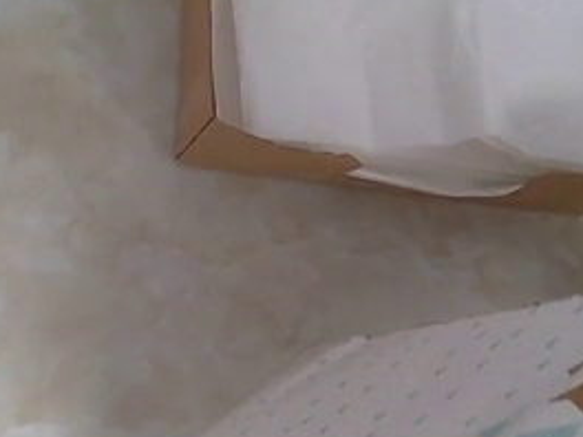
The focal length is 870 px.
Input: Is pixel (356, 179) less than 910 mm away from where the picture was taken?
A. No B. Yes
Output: B
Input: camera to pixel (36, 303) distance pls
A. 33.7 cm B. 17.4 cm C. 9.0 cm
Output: A
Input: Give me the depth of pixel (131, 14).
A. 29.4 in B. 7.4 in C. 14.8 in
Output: C
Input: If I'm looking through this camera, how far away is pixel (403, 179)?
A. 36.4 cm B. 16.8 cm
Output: A
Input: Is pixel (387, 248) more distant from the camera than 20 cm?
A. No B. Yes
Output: B
